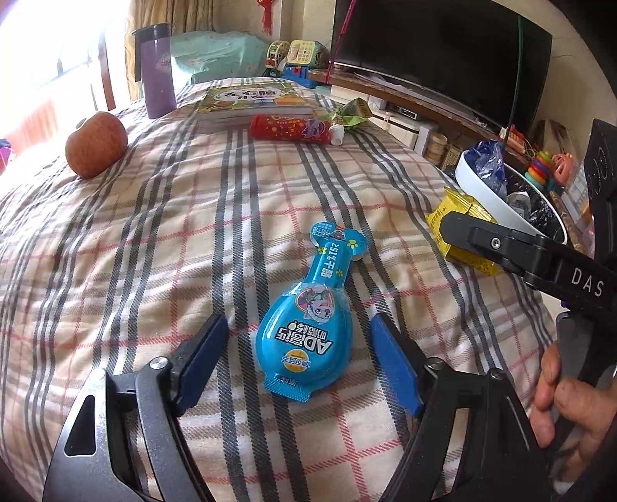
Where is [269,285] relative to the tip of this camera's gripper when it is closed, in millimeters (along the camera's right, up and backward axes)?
(-15, 17, 0)

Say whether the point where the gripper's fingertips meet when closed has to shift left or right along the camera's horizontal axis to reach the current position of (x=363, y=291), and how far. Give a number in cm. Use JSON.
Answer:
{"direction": "right", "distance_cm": 3.9}

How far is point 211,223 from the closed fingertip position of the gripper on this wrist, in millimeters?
87

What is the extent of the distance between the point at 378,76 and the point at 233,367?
5.028 feet

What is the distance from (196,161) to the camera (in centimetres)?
21.8

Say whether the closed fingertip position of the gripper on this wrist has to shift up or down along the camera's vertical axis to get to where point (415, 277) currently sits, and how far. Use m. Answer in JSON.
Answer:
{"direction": "up", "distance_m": 0.019}

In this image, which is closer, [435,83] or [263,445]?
[263,445]

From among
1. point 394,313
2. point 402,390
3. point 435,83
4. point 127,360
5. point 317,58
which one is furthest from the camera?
point 317,58

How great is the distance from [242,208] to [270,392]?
0.125m

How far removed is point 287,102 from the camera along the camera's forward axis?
0.297 metres

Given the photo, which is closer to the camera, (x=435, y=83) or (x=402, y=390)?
(x=402, y=390)

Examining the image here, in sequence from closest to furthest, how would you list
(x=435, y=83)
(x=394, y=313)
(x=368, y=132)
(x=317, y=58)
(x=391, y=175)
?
(x=394, y=313), (x=391, y=175), (x=368, y=132), (x=435, y=83), (x=317, y=58)

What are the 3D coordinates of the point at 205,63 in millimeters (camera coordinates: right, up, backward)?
(-623, 1299, -1146)

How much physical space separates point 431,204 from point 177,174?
0.246m

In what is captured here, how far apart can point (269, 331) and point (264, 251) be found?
5.5 cm

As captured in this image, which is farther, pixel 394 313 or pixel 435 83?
pixel 435 83

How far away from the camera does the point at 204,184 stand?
0.193m

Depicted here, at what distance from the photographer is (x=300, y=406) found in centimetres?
9.4

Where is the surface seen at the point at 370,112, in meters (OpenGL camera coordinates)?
(0.112, 0.215, -0.307)

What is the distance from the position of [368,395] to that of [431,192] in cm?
20.5

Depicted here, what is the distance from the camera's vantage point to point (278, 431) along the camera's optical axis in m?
0.084

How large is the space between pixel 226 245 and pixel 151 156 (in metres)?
0.188

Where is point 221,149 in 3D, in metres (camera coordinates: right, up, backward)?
(-0.083, 0.116, -0.238)

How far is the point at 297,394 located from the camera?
93mm

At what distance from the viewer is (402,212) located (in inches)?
7.25

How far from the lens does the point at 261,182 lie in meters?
0.196

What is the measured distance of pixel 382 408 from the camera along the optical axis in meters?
0.090
